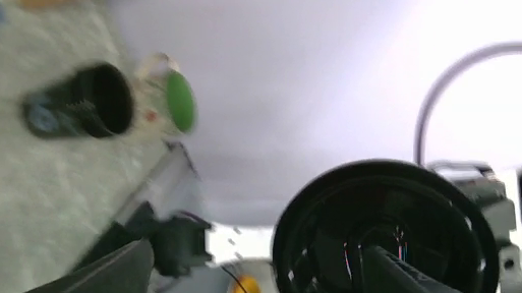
[request] Copying the photo's arrangement of the cup at (91, 104) and the lid at (393, 206) onto a shelf, which side would the cup at (91, 104) occupy, right or left?
[reply] Left.
[request] To put the lid at (393, 206) at the image centre by turning the camera, should the camera turn left or right?
[reply] Right.
[request] To set a cup down right next to the cup at (91, 104), which side of the image should it go on, right or left?
[reply] Left.
[request] If the true camera distance of the cup at (91, 104) were mistakenly recorded as the distance of the lid at (393, 206), would the recorded value for the lid at (393, 206) be too low or too high?
[reply] Too high.
